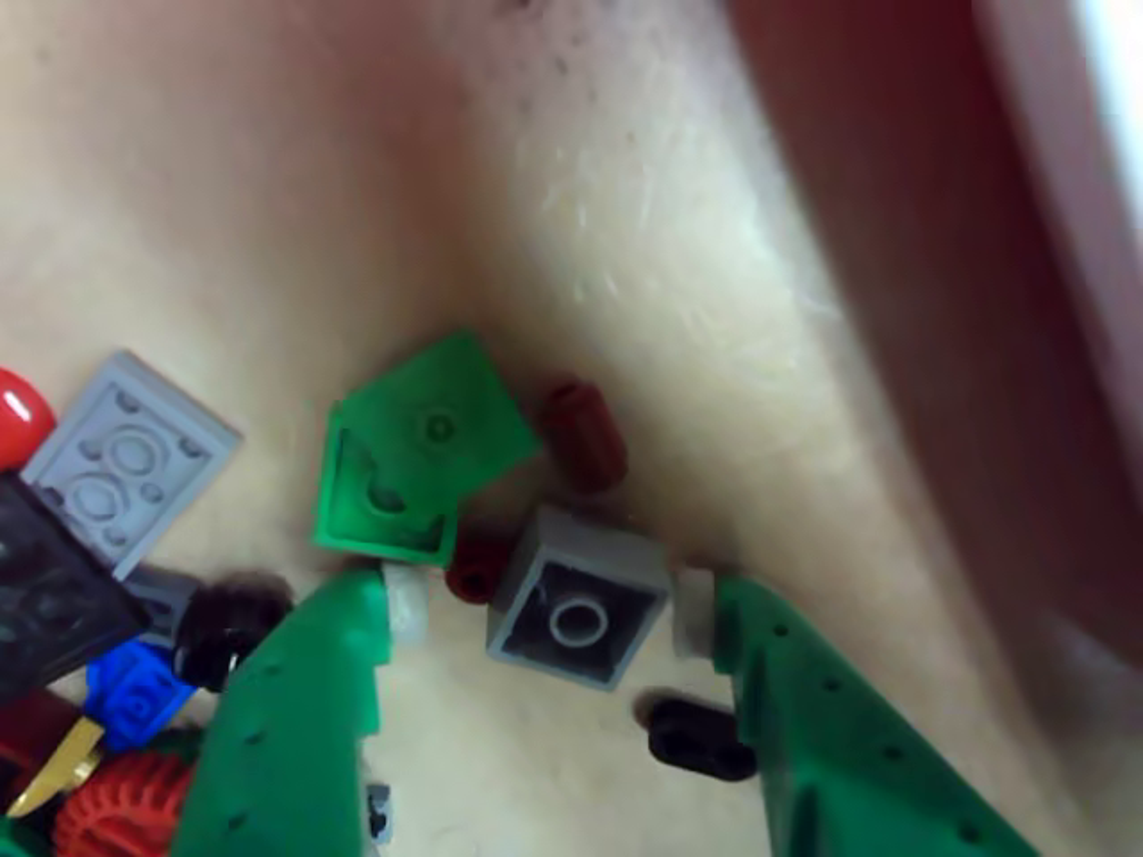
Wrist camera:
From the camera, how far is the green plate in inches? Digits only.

4.3

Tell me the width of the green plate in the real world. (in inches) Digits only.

1.0

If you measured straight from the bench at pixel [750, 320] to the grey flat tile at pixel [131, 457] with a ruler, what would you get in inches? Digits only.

4.4

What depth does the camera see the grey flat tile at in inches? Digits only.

4.4

